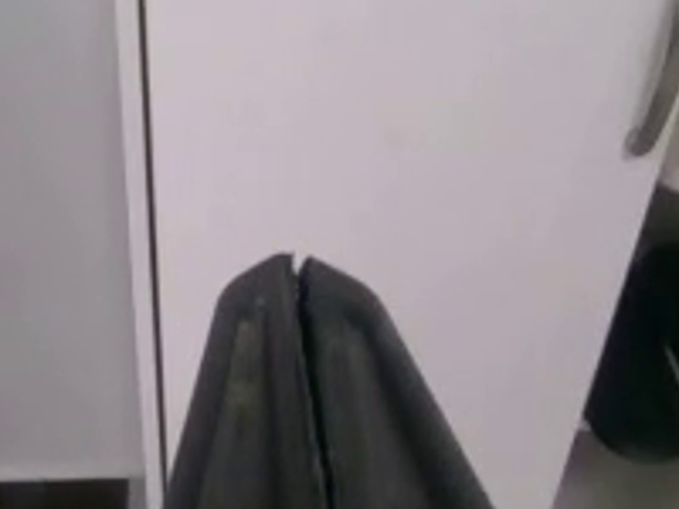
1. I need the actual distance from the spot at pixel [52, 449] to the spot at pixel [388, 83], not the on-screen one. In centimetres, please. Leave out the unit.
62.0
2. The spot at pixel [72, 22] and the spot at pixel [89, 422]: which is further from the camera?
spot at pixel [89, 422]
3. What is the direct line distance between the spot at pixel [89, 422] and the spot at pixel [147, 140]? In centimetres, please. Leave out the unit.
53.7
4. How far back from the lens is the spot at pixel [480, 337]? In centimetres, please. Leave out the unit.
60.2
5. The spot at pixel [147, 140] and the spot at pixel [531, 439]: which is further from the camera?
spot at pixel [531, 439]
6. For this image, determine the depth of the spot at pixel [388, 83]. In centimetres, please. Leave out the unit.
50.0
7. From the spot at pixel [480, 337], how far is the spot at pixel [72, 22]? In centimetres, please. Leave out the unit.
35.7
